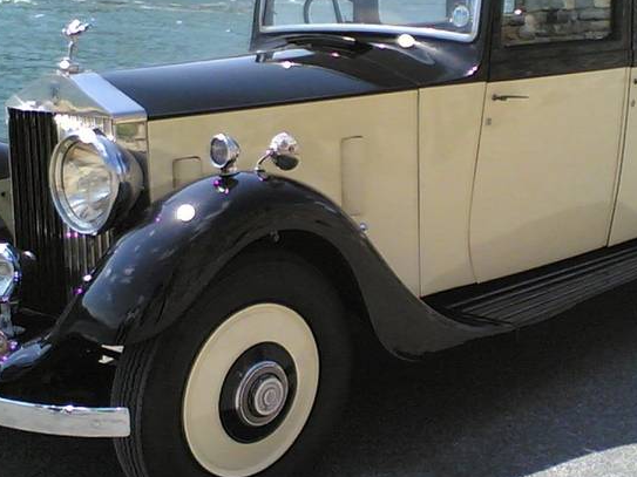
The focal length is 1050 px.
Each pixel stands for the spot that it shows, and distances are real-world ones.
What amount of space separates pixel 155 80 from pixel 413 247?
3.80 feet

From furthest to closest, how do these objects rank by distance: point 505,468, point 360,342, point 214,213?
point 360,342 → point 505,468 → point 214,213

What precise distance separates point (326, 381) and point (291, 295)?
337mm

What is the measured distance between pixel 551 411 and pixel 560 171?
1.03 meters

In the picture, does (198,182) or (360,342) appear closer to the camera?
(198,182)

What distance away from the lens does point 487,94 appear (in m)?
4.01

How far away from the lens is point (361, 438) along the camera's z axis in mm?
3789

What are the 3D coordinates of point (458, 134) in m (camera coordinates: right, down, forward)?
(0.53, -0.39, 3.96)

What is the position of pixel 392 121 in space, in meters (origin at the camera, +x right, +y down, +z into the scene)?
(0.27, -0.42, 3.77)

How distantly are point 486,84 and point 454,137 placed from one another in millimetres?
247

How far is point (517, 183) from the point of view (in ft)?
13.9

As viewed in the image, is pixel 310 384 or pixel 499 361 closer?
pixel 310 384

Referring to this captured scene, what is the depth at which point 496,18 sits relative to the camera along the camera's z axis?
158 inches

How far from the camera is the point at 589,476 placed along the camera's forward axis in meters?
3.53

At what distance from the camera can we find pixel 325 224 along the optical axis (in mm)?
3203

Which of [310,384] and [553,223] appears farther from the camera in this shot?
[553,223]

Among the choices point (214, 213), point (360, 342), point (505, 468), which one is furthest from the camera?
point (360, 342)

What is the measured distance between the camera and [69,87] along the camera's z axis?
11.1ft

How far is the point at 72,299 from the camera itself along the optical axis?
302 centimetres

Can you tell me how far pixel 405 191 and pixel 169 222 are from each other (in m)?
1.16

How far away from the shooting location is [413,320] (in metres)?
3.56

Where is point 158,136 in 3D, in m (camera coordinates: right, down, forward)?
(-0.49, -0.31, 3.24)

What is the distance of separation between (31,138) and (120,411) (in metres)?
1.18
